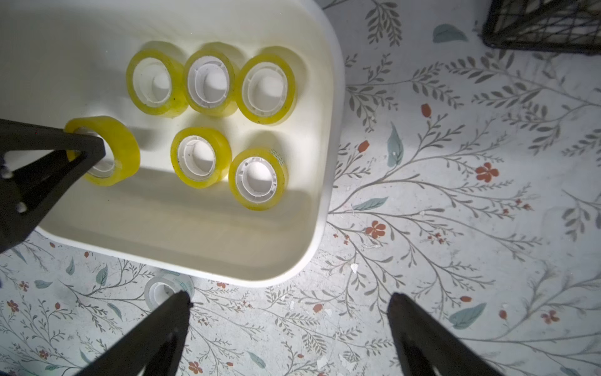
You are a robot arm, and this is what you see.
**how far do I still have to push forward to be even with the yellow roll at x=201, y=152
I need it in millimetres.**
around 124 mm

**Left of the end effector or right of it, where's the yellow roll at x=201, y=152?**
left

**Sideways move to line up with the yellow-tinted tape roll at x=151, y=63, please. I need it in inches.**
4.8 in left

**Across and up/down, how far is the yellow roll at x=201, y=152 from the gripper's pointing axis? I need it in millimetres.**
86 mm left; 26 mm up

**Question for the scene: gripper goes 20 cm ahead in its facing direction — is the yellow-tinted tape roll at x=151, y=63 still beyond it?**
no

